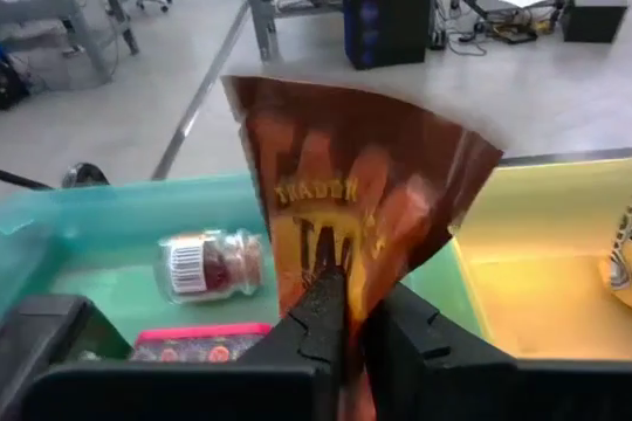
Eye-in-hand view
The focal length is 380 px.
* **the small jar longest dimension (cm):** 5.8
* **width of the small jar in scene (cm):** 3.8
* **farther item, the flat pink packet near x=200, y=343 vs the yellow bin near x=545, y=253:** yellow bin
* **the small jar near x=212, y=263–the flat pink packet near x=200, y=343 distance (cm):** 5.5
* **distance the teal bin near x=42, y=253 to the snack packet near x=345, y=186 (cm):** 23.4
